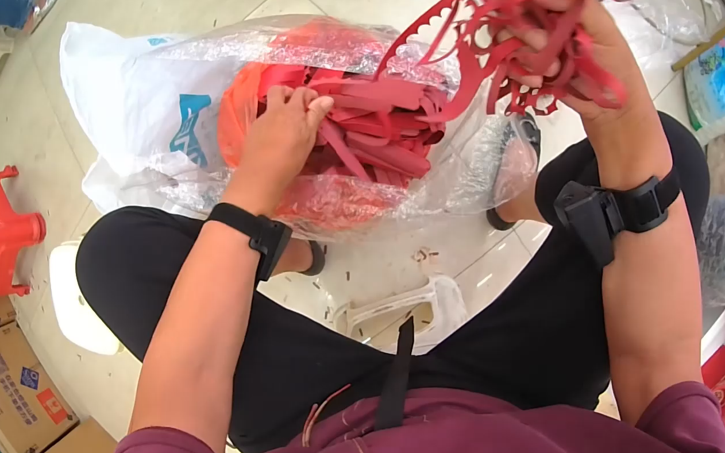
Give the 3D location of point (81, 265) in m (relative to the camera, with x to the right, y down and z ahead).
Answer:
(-0.325, 0.038, 0.313)

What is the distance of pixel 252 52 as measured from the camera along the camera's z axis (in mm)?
330

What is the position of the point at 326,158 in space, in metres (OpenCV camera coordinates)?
(-0.047, -0.091, 0.463)

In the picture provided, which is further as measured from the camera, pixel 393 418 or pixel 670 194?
pixel 393 418

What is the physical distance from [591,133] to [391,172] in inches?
11.88

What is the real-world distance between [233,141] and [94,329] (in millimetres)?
487

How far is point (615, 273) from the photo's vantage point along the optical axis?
237mm

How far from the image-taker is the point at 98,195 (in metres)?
0.411

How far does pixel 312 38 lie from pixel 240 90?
18.0cm

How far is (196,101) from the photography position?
21.93 inches

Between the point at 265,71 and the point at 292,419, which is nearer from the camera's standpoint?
the point at 292,419

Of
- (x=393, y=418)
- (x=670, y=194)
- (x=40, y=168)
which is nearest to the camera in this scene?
(x=670, y=194)

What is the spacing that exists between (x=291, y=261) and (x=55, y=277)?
1.785ft

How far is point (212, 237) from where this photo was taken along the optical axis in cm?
31.9

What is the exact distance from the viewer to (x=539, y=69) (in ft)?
0.606

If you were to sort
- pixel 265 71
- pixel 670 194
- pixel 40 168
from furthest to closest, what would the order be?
1. pixel 40 168
2. pixel 265 71
3. pixel 670 194

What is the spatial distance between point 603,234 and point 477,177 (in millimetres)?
152

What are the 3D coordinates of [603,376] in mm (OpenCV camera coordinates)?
(247, 144, 273)

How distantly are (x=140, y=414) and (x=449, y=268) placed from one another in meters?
0.658

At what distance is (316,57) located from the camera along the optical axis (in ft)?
1.090

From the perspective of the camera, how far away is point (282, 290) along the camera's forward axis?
0.788m

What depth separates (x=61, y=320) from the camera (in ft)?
1.824
